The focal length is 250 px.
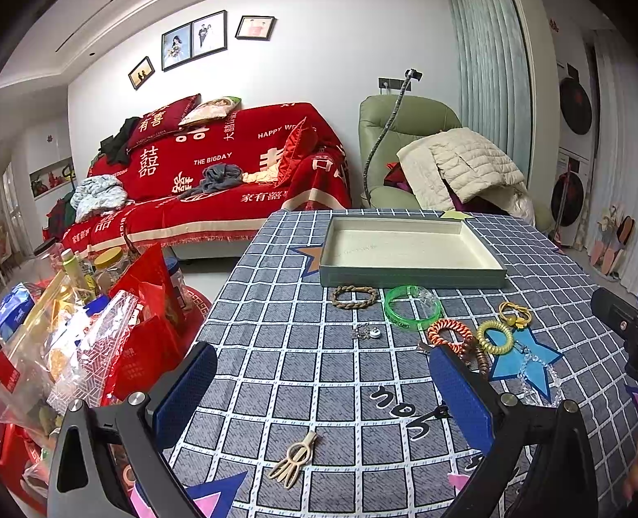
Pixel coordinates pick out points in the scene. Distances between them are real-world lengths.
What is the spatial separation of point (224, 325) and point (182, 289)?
38.9cm

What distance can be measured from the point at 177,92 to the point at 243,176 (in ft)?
4.110

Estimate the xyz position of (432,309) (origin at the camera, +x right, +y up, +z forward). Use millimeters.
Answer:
(148, -65, 304)

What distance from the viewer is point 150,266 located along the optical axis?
47.6cm

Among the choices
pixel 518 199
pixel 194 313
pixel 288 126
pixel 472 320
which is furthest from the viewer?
pixel 288 126

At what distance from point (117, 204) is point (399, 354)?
7.190 ft

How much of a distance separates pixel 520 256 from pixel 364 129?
1191 mm

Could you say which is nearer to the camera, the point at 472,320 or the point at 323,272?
the point at 472,320

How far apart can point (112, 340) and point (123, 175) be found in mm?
2202

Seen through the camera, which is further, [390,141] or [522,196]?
[390,141]

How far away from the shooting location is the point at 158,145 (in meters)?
1.622

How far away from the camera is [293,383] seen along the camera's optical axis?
0.225m

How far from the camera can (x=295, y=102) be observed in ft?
5.236

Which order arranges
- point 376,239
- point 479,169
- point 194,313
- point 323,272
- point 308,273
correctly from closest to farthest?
point 323,272 < point 308,273 < point 376,239 < point 194,313 < point 479,169

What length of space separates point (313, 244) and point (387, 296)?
21.4cm

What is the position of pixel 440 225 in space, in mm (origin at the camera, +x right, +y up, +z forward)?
(261, 74, 500)

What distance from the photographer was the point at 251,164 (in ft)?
5.252

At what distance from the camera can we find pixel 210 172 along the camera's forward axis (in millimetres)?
1371

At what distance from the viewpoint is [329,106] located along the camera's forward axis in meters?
1.697

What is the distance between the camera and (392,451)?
0.507ft

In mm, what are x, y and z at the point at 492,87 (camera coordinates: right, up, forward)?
(1093, 1115, 1055)

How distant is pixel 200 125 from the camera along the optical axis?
1.580 m

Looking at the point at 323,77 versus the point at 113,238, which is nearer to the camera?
the point at 113,238
